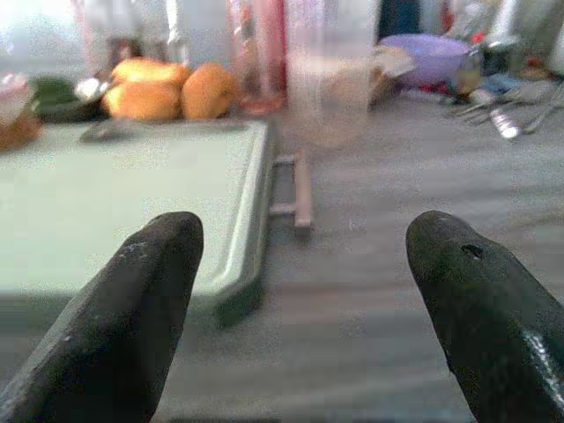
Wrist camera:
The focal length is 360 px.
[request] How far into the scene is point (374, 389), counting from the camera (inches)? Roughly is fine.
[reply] Roughly 6 in
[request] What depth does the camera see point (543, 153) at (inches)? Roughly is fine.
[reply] Roughly 14 in
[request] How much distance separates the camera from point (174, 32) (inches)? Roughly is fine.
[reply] Roughly 21 in
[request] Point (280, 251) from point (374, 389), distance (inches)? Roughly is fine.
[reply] Roughly 4 in
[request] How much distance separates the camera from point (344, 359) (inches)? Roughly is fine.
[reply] Roughly 7 in
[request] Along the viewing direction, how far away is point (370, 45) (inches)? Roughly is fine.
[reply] Roughly 14 in
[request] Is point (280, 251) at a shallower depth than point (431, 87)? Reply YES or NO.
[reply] YES
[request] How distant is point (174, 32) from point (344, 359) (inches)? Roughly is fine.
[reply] Roughly 21 in
